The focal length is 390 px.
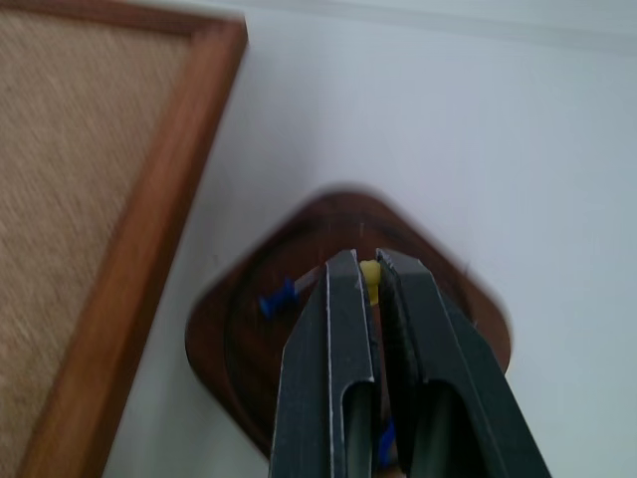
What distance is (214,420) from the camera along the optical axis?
0.415 ft

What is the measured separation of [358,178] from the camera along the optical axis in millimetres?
163

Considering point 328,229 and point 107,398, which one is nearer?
point 107,398

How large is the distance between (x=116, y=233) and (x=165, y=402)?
63mm

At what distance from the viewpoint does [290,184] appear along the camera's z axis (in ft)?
0.526

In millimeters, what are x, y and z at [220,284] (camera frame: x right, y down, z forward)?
(-33, 17, 140)

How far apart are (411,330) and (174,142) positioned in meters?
0.126

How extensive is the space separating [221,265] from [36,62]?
0.424ft

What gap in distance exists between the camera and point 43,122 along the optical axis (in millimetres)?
161

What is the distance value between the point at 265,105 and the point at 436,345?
0.142 m

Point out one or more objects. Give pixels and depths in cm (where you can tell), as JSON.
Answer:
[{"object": "yellow pin", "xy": [368, 276]}, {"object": "blue pin", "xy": [277, 297], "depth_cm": 13.7}]

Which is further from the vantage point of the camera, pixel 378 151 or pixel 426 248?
pixel 378 151

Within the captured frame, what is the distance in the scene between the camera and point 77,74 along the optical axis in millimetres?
171

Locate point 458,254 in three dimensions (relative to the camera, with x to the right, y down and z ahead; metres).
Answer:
(0.055, 0.006, 0.149)

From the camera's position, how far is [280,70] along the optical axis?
0.182 m

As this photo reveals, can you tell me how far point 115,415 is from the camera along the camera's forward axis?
12.3 cm

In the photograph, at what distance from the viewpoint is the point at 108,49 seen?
177 millimetres

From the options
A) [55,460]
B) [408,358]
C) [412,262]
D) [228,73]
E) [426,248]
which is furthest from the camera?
[228,73]
